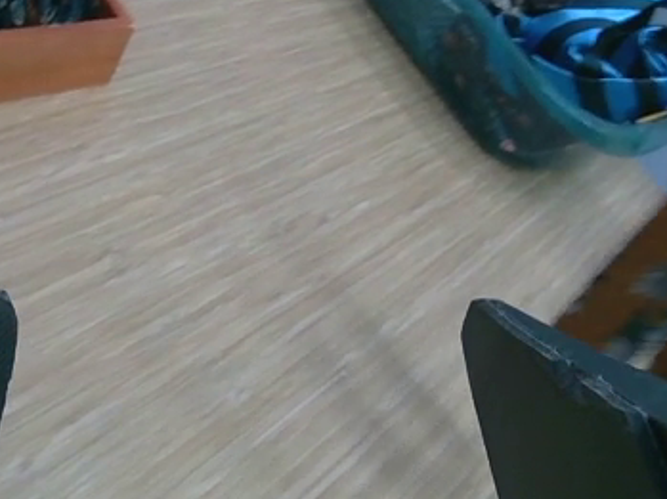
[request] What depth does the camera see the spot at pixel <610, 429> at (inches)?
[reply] About 3.8 inches.
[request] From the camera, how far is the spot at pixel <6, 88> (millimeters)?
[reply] About 374 millimeters.
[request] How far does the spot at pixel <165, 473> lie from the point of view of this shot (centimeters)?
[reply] That's 32.5 centimeters.
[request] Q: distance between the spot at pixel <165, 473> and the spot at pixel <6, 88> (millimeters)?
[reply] Straight line: 211 millimeters.
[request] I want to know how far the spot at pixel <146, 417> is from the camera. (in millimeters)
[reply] Somewhere near 333 millimeters.
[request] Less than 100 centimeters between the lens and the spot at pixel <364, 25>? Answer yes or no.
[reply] Yes
